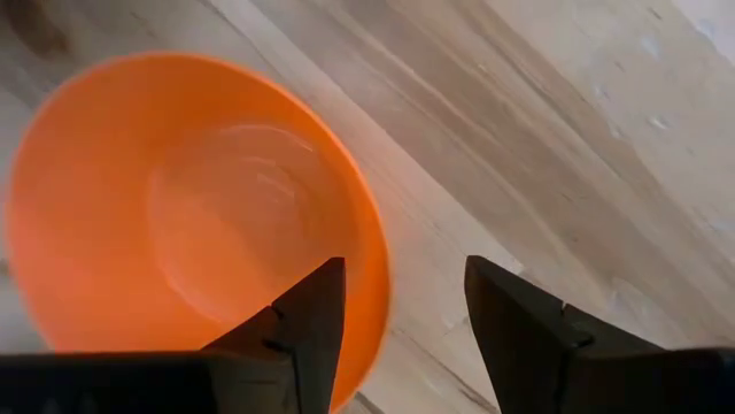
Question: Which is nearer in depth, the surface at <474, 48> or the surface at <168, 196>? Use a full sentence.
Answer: In the comparison between the surface at <474, 48> and the surface at <168, 196>, the closer to the camera is the surface at <474, 48>.

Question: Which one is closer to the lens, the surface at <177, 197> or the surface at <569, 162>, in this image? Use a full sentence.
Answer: Looking at the surface at <177, 197> and the surface at <569, 162>, what sits nearer the lens is the surface at <569, 162>.

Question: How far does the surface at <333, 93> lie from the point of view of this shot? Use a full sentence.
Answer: The z-distance from the camera to the surface at <333, 93> is 13.5 cm.

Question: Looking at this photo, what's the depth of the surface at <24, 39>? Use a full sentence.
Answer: The surface at <24, 39> lies at roughly 15.0 cm from the camera.

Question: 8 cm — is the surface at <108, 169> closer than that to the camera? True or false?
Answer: false

